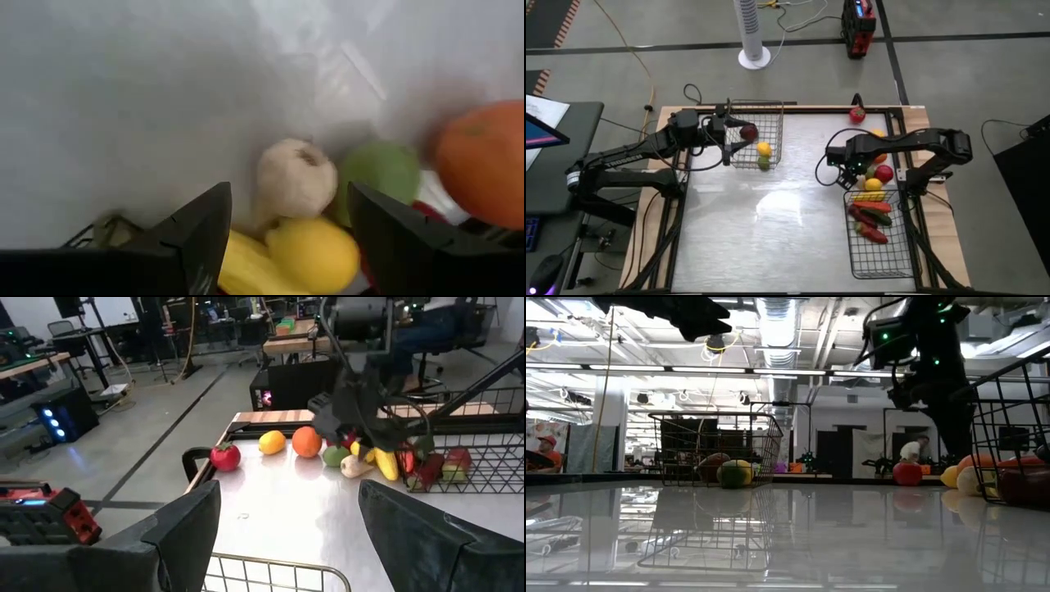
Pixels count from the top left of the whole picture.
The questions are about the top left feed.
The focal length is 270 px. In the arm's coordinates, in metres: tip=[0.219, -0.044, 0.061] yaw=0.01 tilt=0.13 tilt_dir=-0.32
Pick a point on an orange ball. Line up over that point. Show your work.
Orange ball: at (481, 162)
Spot straight below the gripper: (273, 150)
Error right in the picture ≈ 0.119 m
Error up in the picture ≈ -0.007 m
Picture right, in the arm's axes = (cos(yaw), sin(yaw)) = (cos(0.01), sin(0.01)) = (1.000, 0.010)
Picture up, in the arm's axes = (-sin(yaw), cos(yaw)) = (-0.010, 1.000)
Move = error right × picture right + error up × picture up = 0.119 × (1.000, 0.010) + (-0.007) × (-0.010, 1.000) = (0.119, -0.006) m
New position = tip + move = (0.219, -0.044) + (0.119, -0.006) = (0.338, -0.050) m
Length of the move = √(0.119² + (-0.006)²) = 0.119 m
Lined up to begin with (within 0.02 m)? 0.119 ≥ 0.02, so no
